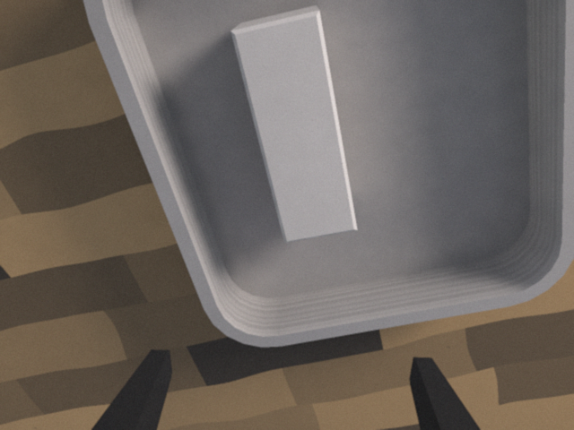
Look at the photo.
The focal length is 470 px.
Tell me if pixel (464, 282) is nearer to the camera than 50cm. Yes
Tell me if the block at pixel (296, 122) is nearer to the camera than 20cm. Yes
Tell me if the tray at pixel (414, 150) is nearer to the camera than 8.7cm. No
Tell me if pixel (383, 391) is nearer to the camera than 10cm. No
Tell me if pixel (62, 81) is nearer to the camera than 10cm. No
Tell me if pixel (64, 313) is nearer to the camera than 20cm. No
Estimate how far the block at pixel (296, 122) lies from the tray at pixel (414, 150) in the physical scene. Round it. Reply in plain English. I get 7cm.
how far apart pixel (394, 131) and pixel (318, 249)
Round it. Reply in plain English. They're about 7cm apart.
